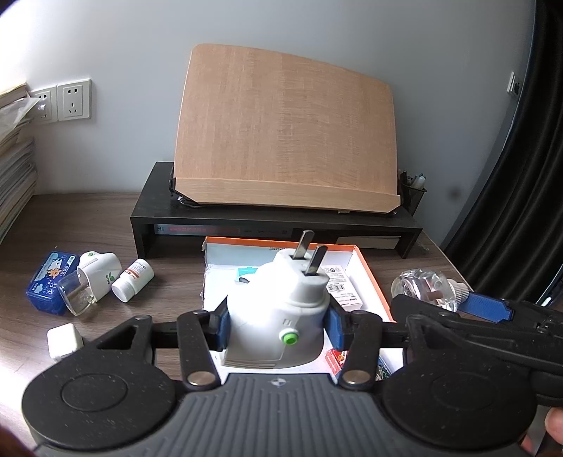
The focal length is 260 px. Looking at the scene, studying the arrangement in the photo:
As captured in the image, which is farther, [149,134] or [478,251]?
[478,251]

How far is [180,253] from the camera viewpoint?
38.1 cm

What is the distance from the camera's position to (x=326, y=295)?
12.2 cm

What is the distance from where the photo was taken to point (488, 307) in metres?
0.15

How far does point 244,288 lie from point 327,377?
67 mm

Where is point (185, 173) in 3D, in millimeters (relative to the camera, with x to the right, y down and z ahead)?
(-136, -95, 349)

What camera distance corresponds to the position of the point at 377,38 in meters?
0.40

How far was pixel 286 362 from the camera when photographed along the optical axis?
121 millimetres

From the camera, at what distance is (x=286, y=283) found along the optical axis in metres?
0.11

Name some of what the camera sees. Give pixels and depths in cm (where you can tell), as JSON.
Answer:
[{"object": "white cube", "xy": [65, 341], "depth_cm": 19.4}, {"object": "glass bottle", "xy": [95, 277]}, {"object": "blue box", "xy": [49, 284]}, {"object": "pill bottle", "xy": [133, 280], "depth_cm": 28.7}, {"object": "shallow orange-rimmed box", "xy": [373, 282], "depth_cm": 33.8}, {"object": "black riser", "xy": [274, 218], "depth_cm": 36.5}]

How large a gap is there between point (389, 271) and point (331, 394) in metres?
0.43

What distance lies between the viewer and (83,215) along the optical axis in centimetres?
39.8

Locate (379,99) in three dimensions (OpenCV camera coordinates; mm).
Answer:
(190, -271, 428)

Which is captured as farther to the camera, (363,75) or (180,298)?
(363,75)

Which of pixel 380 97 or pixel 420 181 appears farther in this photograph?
pixel 420 181

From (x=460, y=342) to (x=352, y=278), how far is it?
1.069 feet

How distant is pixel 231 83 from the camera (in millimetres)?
353

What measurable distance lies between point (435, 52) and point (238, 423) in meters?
0.72
